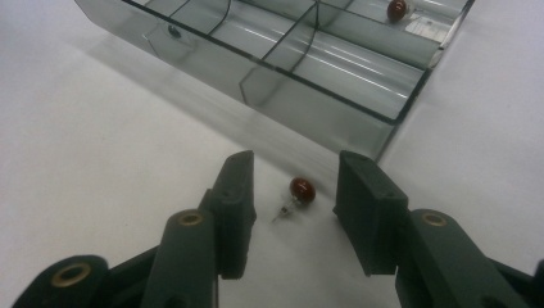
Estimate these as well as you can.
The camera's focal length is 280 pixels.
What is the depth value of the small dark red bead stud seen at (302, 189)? 0.112 metres.
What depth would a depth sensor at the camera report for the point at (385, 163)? 0.121 metres.
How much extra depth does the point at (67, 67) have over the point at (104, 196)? 0.041 metres.
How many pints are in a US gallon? There are 8 pints in a US gallon.
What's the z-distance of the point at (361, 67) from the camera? 0.141 metres.
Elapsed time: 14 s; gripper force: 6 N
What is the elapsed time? 14 s
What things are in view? A clear divided tray, small dark red round pieces, a pale surface and two dark gripper fingers are in view.
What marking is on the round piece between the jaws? A pale cross-shaped mark
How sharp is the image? Somewhat soft and grainy
